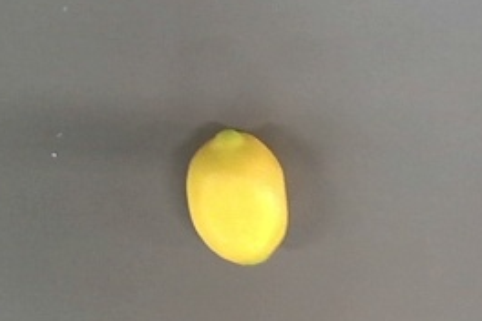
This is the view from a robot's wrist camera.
From the look of it, the lemon @ <238, 199> is 43 cm from the camera.
The lemon @ <238, 199> has a width of 6 cm.
